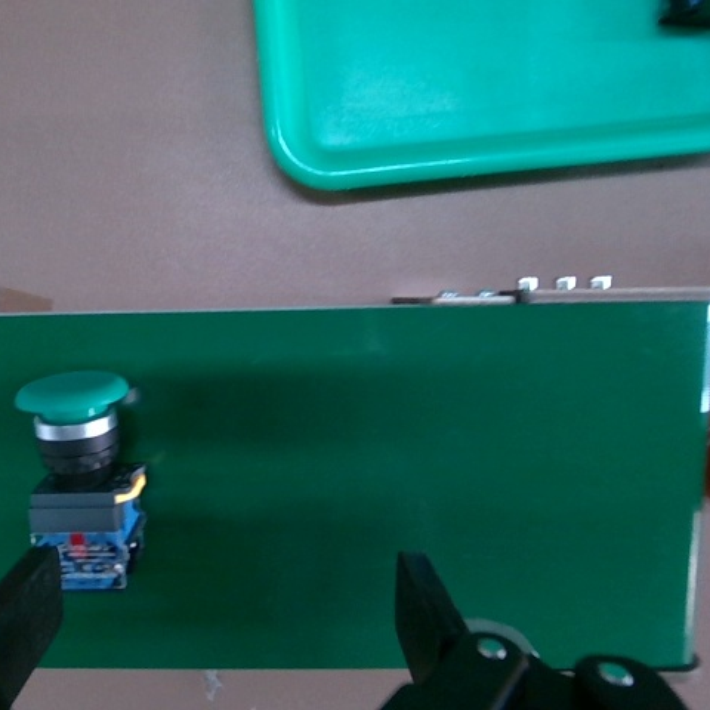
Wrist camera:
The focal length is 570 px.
Would you say the tray at (388, 92) or the green-capped button at (68, 398) is farther from the camera? Answer: the tray
real length of the green-capped button at (68, 398)? Answer: roughly 1.5 in
Estimate, in the real 3D scene, the distance from the tray at (388, 92) to the green-capped button at (68, 398). Answer: roughly 8.0 in
